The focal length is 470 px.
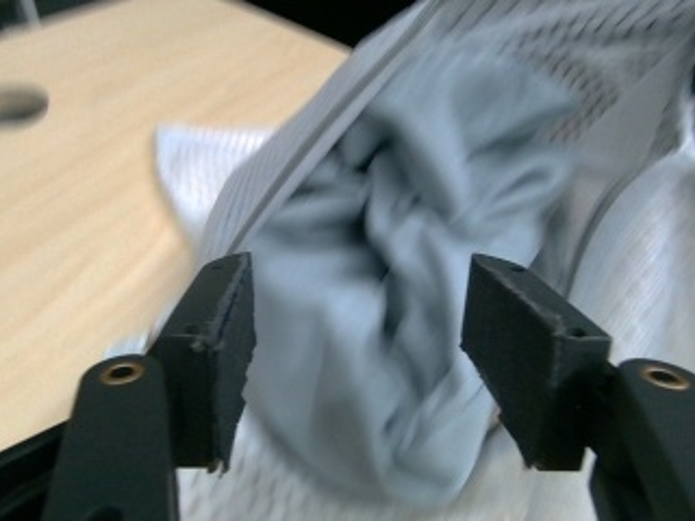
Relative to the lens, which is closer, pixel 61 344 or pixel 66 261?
pixel 61 344

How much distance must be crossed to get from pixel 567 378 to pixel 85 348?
20.0 centimetres

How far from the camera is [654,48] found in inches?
5.84

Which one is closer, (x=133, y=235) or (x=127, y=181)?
(x=133, y=235)

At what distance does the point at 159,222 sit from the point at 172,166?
0.161 feet

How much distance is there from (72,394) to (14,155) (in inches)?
6.63

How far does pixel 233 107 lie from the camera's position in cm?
34.1

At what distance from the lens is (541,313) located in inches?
2.86

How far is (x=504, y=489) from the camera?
7.80 inches

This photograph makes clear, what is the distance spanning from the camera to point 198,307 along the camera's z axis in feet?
0.256

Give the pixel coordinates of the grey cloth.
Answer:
(370, 250)

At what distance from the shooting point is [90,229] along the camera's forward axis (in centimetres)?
24.5

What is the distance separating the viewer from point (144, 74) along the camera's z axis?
0.349 metres

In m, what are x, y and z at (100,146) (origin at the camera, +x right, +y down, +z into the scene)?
(-0.156, -0.072, 0.289)

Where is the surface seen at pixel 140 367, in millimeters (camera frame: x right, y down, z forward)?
(-29, 15, 65)

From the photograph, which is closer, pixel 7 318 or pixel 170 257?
pixel 7 318

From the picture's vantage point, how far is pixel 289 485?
183 mm

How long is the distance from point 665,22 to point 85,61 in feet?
1.203
